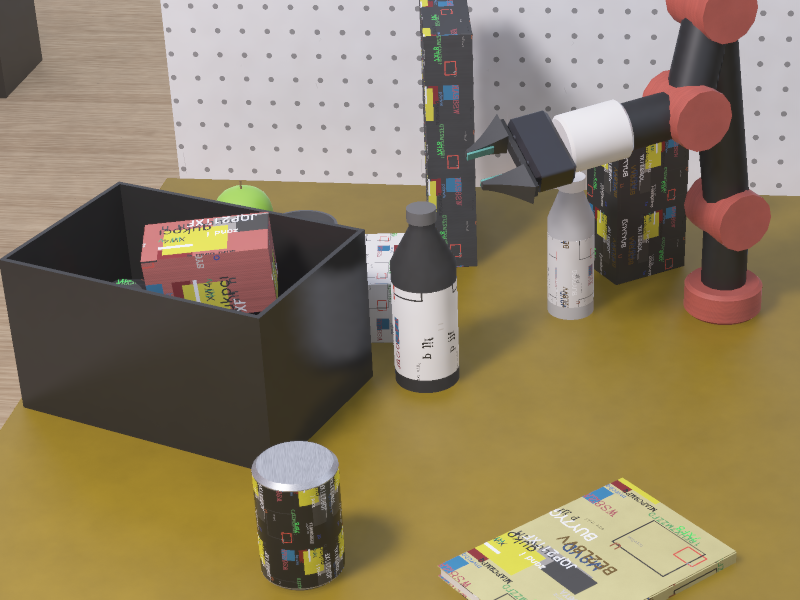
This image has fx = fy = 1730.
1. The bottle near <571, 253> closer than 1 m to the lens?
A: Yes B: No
B: No
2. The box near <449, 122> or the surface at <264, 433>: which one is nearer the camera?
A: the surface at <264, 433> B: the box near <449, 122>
A: the surface at <264, 433>
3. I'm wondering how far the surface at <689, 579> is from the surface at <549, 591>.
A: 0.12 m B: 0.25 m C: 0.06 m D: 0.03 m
A: 0.12 m
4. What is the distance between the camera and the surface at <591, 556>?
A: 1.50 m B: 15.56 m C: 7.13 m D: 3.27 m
A: 1.50 m
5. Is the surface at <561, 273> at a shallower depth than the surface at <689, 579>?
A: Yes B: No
B: No
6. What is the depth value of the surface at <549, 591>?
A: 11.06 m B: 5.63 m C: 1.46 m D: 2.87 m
C: 1.46 m
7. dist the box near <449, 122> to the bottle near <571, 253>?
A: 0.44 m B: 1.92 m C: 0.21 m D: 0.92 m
C: 0.21 m
